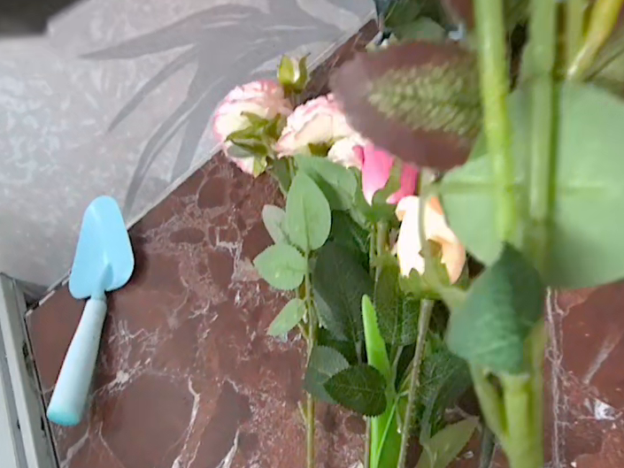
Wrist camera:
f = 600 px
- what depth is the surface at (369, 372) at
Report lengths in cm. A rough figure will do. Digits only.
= 33
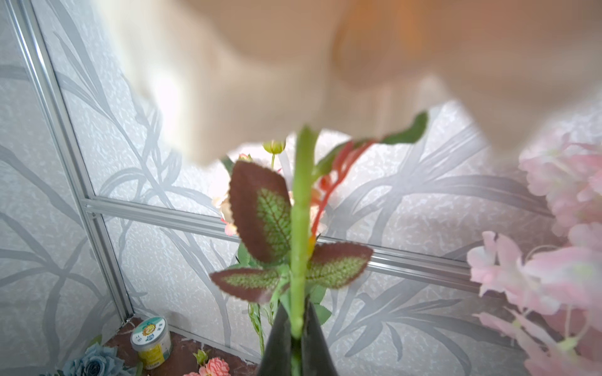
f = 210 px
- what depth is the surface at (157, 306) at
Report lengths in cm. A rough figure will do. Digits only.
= 69
